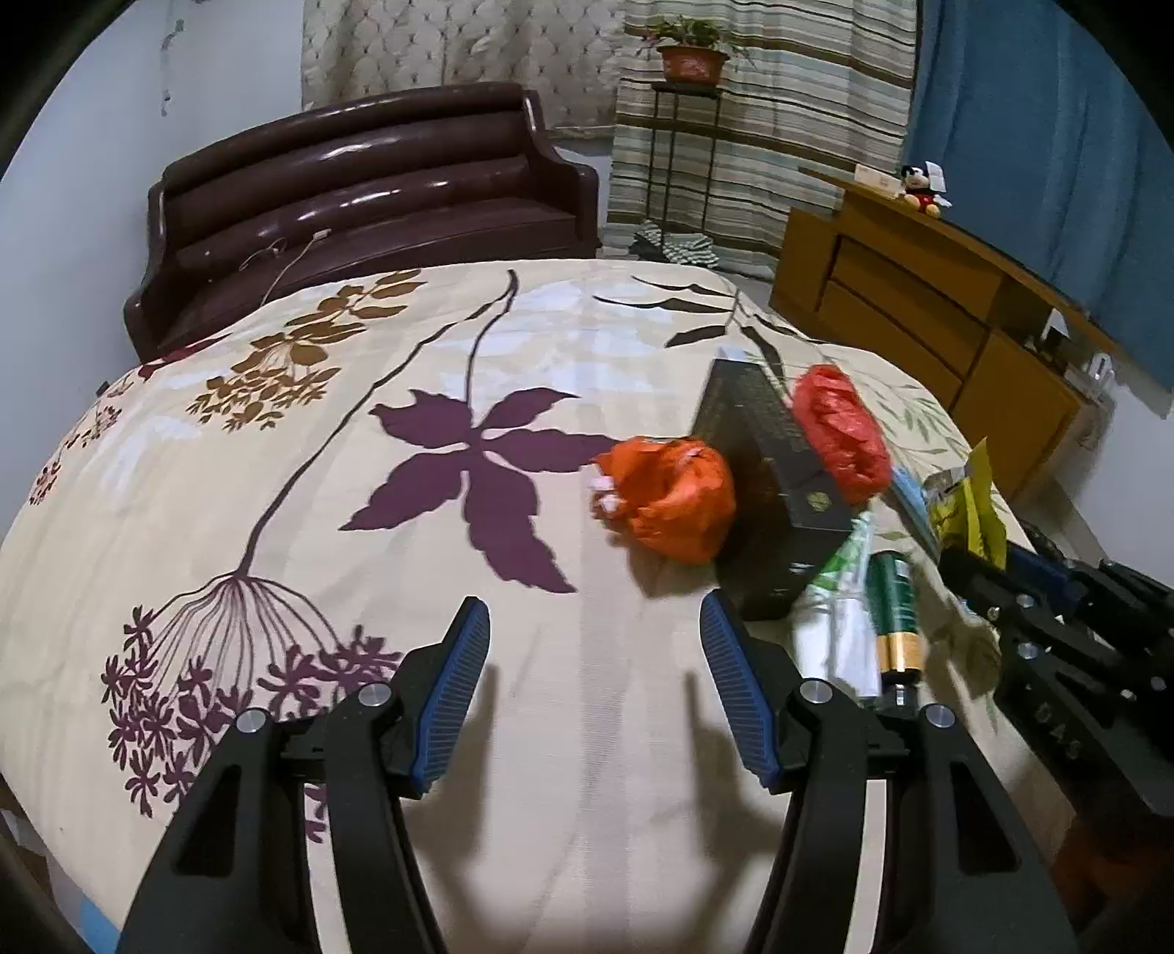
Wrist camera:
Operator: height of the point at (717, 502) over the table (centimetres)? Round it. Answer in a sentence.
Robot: Measured up from the table, the point at (717, 502) is at 3cm.
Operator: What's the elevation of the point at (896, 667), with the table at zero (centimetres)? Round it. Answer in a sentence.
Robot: Measured up from the table, the point at (896, 667) is at 2cm.
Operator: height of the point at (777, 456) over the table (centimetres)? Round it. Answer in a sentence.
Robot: The point at (777, 456) is 5cm above the table.
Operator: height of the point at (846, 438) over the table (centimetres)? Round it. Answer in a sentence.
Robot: Measured up from the table, the point at (846, 438) is at 3cm.
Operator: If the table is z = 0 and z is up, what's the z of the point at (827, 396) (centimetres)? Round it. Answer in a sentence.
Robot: Measured up from the table, the point at (827, 396) is at 4cm.
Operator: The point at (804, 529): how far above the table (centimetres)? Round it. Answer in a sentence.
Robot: The point at (804, 529) is 5cm above the table.
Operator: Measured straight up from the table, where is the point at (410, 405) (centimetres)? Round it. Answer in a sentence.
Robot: The point at (410, 405) is 0cm above the table.
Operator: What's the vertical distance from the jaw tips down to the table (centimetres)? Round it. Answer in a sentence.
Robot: The tool tip's height over the table is 2cm.
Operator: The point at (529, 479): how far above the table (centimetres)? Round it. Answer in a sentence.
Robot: Relative to the table, the height of the point at (529, 479) is 0cm.
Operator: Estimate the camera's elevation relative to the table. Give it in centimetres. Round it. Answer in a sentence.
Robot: The camera is 14cm above the table.
